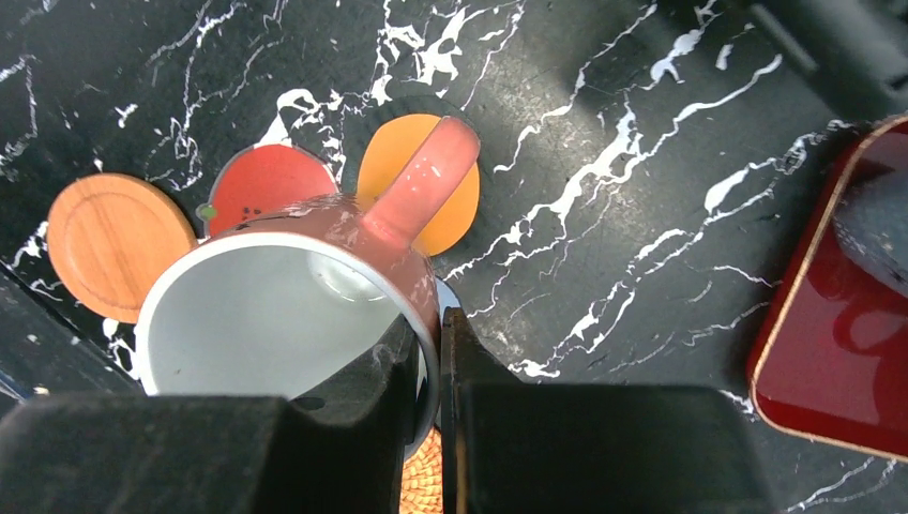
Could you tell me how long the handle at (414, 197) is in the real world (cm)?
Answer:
3.8 cm
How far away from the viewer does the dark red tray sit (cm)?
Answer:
25.4 cm
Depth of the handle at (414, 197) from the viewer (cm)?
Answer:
12.4 cm
